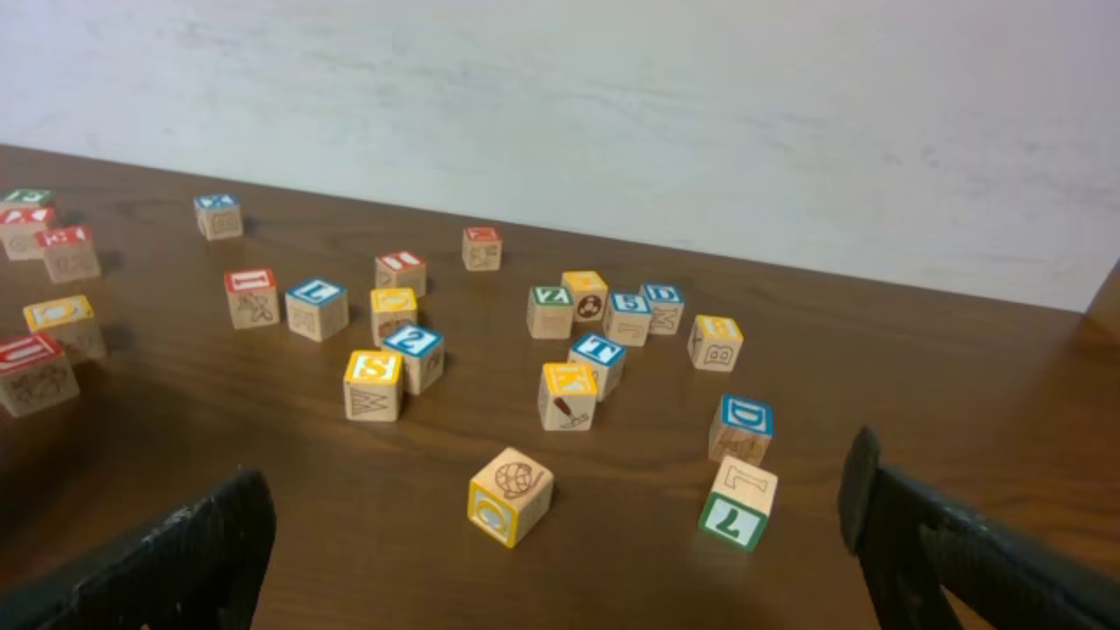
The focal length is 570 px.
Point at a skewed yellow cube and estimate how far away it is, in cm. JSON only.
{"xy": [371, 384], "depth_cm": 32.2}
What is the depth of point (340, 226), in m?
0.558
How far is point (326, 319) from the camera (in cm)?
39.1
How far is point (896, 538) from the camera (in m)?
0.083
